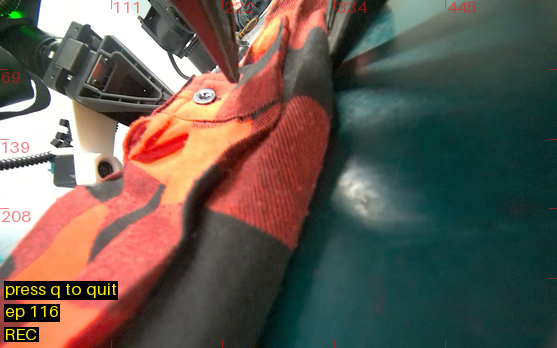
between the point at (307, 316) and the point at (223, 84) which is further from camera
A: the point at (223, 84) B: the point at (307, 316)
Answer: A
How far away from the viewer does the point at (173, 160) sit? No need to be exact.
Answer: 3 inches
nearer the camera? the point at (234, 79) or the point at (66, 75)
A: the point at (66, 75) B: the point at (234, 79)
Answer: B
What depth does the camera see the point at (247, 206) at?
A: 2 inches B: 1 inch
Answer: A
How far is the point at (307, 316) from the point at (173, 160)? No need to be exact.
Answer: 3 inches
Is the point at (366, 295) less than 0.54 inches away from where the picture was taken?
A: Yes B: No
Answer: B
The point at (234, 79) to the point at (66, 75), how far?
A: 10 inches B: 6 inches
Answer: A
